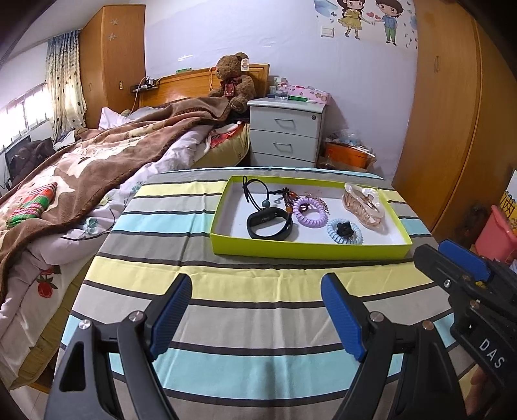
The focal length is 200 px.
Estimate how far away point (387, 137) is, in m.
1.108
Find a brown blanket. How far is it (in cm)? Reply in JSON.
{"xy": [89, 168], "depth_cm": 55.8}
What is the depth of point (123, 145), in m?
0.842
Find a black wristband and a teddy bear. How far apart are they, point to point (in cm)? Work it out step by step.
Black wristband: pixel (264, 215), depth ≈ 28.2 cm
Teddy bear: pixel (237, 86), depth ≈ 99.0 cm
Gap across the image ≈ 81.3 cm
Depth gap = 99.0 − 28.2 = 70.8 cm
Distance = √(gap across the image² + depth gap²) = √(81.3² + 70.8²) = 107.8 cm
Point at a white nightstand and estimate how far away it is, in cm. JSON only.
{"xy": [284, 129], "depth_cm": 97.0}
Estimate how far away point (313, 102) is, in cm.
102.9
